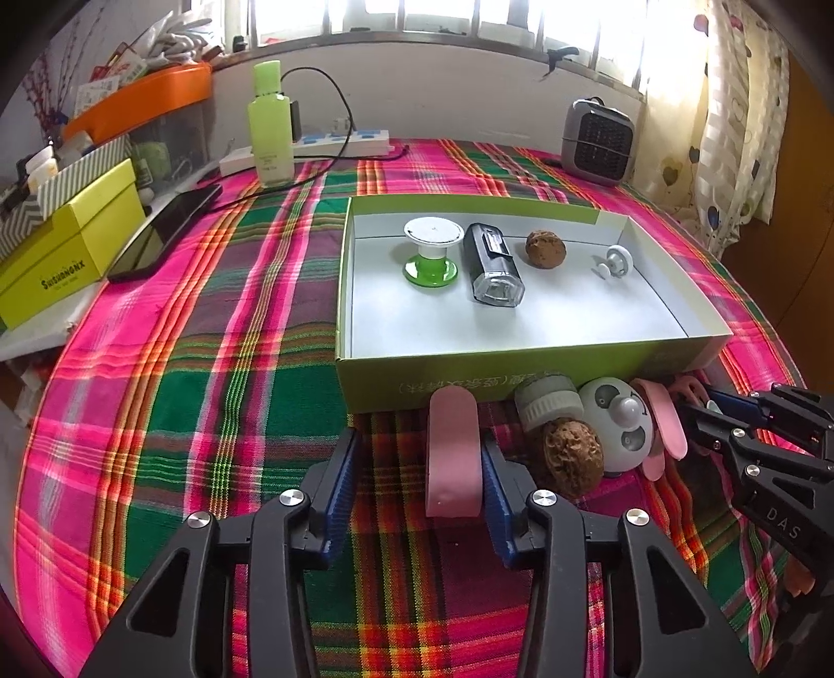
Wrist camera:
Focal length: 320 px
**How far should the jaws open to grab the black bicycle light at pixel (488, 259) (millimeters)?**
Roughly 28 millimeters.

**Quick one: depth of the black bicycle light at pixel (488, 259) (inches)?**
Roughly 7.0 inches.

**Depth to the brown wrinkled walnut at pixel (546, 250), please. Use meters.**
Roughly 0.198 meters.

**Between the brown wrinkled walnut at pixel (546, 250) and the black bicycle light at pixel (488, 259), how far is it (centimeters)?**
Roughly 5.3 centimeters.

